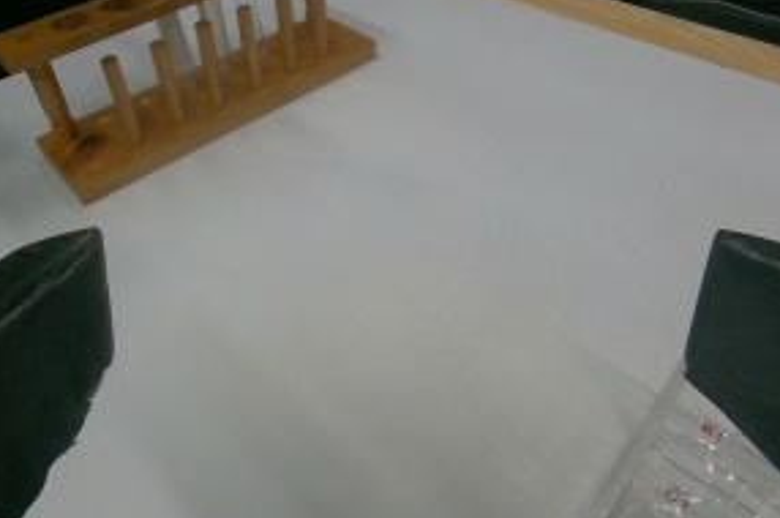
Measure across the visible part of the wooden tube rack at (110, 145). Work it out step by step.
Real size ~ 19.9 cm
Edge pixels: (48, 116), (325, 15)
Size in pixels = sqrt((325 - 48)**2 + (116 - 15)**2) = 295 px
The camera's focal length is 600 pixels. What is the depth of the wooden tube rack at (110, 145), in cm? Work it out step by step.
Depth = focal length * real size / size in pixels = 600 * 19.9 / 295 = 40.5 cm
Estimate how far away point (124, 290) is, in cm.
30.2
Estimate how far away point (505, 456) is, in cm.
23.1
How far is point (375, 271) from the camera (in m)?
0.303
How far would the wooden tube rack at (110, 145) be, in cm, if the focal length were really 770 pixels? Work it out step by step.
Depth = focal length * real size / size in pixels = 770 * 19.9 / 295 = 51.9 cm
